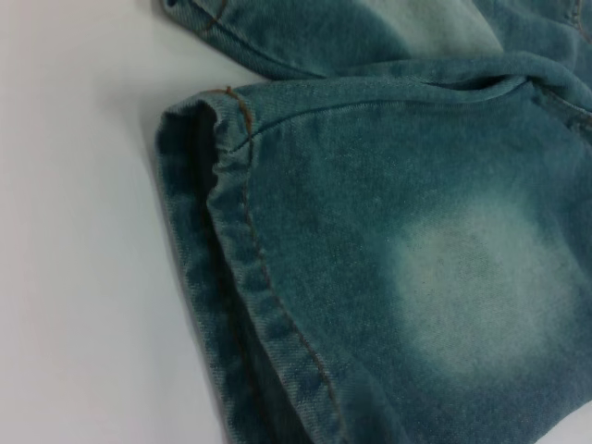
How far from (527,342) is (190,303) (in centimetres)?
20.0

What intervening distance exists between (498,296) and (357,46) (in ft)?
0.483

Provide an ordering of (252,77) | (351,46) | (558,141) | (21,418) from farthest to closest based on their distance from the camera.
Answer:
(558,141), (351,46), (252,77), (21,418)

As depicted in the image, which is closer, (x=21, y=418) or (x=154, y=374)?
(x=21, y=418)

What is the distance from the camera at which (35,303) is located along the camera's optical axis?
15.5 centimetres

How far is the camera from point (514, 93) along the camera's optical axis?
1.021 feet

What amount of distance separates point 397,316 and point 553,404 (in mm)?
119

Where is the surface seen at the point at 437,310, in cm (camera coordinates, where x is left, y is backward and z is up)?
(-6.9, -26.2, -4.0)

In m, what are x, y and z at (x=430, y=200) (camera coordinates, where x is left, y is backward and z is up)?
(-0.068, -0.272, 0.012)

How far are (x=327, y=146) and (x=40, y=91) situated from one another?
0.108 meters

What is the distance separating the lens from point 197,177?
19.4 cm

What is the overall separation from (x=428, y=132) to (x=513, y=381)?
131 millimetres

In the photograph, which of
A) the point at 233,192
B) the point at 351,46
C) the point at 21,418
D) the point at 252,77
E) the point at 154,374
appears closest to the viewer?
the point at 21,418

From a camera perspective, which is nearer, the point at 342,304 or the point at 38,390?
the point at 38,390

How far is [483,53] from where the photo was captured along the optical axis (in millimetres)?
355

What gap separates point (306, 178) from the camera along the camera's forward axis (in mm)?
221

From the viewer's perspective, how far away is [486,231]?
0.300 metres

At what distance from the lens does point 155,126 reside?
19.4 cm

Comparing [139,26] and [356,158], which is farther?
[356,158]

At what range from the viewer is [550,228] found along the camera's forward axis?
1.155ft

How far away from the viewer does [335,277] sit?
0.224 metres

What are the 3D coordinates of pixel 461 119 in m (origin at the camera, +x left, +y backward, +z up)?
(-0.090, -0.300, 0.056)

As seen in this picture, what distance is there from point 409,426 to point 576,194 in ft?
0.774
